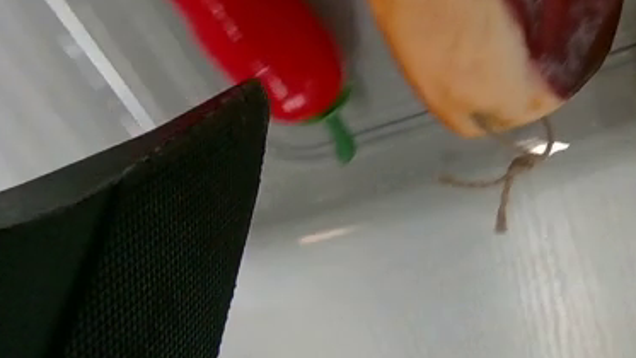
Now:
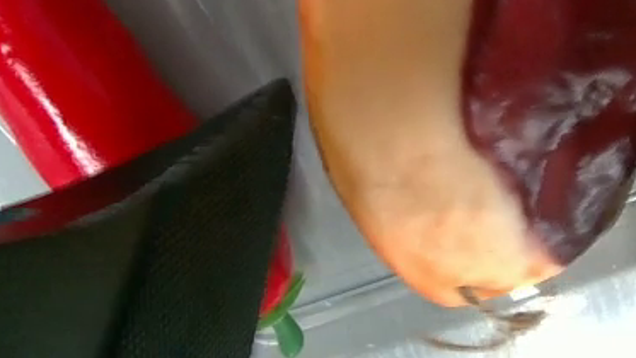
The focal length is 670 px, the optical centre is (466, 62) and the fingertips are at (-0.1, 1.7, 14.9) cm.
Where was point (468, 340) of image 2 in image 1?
[479, 180]
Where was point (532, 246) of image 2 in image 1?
[533, 77]
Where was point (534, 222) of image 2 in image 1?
[534, 54]
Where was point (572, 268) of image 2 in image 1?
[565, 108]
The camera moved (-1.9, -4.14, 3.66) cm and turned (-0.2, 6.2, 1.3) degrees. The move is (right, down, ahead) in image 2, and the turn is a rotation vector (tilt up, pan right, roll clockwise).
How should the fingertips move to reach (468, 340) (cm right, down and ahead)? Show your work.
In image 1: (479, 180)
Lens distortion: small
Without the rotation = (479, 180) rotated by (0.2, -6.2, -1.3) degrees = (409, 179)
Parallax in y = 179 - 340 = -161 px
Pixels from centre = 179 - 62 = 117 px
Depth = (focal length · move down - pixels from centre · move ahead) / parallax = (670 · (-4.14) - 117 · 3.66) / (-161) = (-2773.8 - 428.22) / (-161) = -3202.02 / (-161) = 19.9 cm
Right of the camera = (x - centre x) · depth / focal length = (468 - 466) · 19.9 / 670 = 0.1 cm
Down from the camera = (y - centre y) · depth / focal length = (340 - 62) · 19.9 / 670 = 8.3 cm
From the fingertips = (right, down, depth) - fingertips = (0.1, 8.3, 19.9) - (-0.1, 1.7, 14.9) = (0.2, 6.6, 5.0) cm
Would the fingertips close on that exact spot? no
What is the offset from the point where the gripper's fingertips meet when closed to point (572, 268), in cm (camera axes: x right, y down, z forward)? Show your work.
In image 1: (565, 108)
Lens distortion: small
Without the rotation = (565, 108) rotated by (0.2, -6.2, -1.3) degrees = (493, 104)
Parallax in y = 104 - 268 = -164 px
Pixels from centre = 104 - 62 = 42 px
Depth = (focal length · move down - pixels from centre · move ahead) / parallax = (670 · (-4.14) - 42 · 3.66) / (-164) = (-2773.8 - 153.72) / (-164) = -2927.52 / (-164) = 17.9 cm
Right of the camera = (x - centre x) · depth / focal length = (572 - 466) · 17.9 / 670 = 2.8 cm
Down from the camera = (y - centre y) · depth / focal length = (268 - 62) · 17.9 / 670 = 5.5 cm
From the fingertips = (right, down, depth) - fingertips = (2.8, 5.5, 17.9) - (-0.1, 1.7, 14.9) = (2.9, 3.8, 3.0) cm
Would the fingertips close on that exact spot? no
